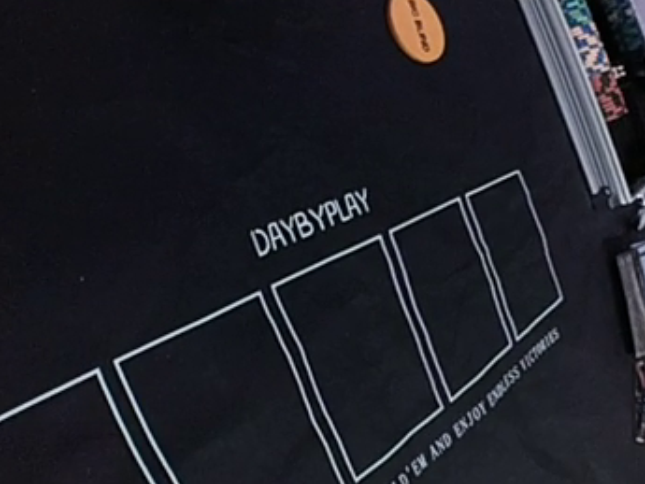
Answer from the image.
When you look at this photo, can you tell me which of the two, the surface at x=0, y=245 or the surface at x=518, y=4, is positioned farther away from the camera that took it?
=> The surface at x=518, y=4.
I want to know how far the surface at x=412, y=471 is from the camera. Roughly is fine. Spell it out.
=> Twenty-nine centimetres.
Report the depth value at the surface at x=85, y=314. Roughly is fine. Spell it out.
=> Twenty-one centimetres.
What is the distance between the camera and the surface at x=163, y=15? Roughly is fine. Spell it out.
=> Twenty-five centimetres.
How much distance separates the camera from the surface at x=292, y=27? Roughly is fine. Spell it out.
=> Thirty centimetres.
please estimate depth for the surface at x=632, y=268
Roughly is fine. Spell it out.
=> Forty-seven centimetres.
